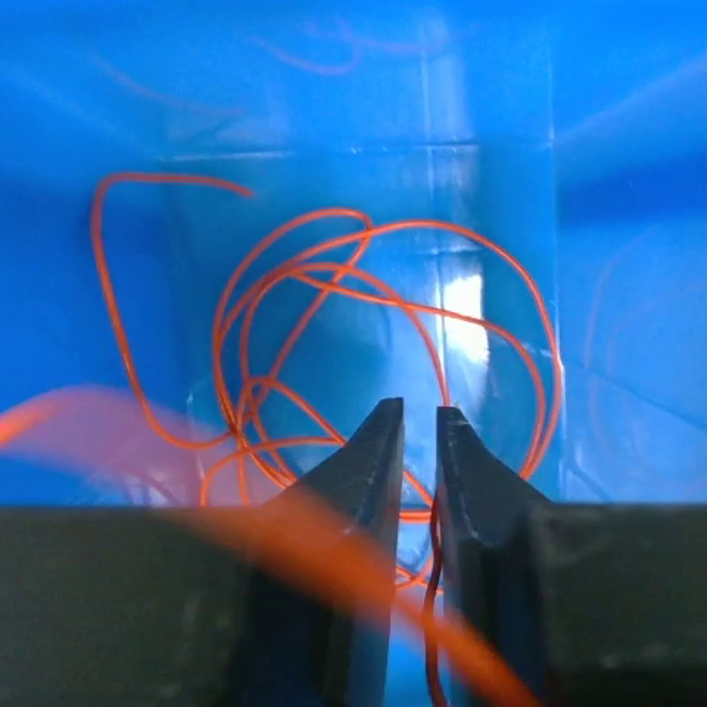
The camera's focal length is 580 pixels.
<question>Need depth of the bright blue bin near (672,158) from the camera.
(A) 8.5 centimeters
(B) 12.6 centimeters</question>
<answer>(B)</answer>
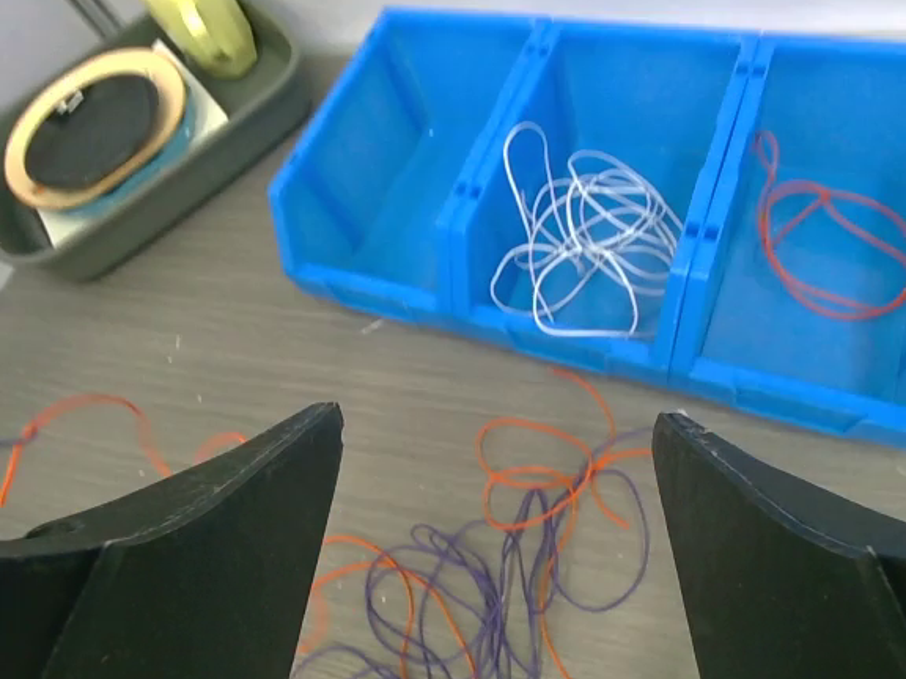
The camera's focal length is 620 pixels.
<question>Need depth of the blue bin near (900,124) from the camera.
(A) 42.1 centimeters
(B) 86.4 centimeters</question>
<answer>(A)</answer>
